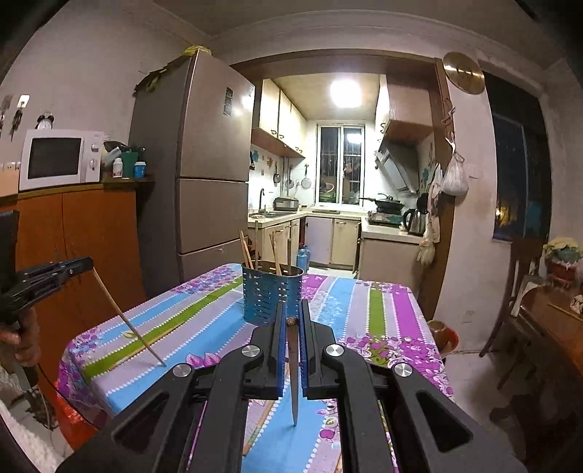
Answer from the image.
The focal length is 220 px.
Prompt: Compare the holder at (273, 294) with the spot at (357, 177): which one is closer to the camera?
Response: Should be the holder at (273, 294).

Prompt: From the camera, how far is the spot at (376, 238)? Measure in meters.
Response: I'd estimate 1.6 m.

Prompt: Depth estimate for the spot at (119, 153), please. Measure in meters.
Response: 0.7 m or so.

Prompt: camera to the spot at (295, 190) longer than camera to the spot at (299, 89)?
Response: yes

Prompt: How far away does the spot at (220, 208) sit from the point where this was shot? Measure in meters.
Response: About 1.2 m from the camera.

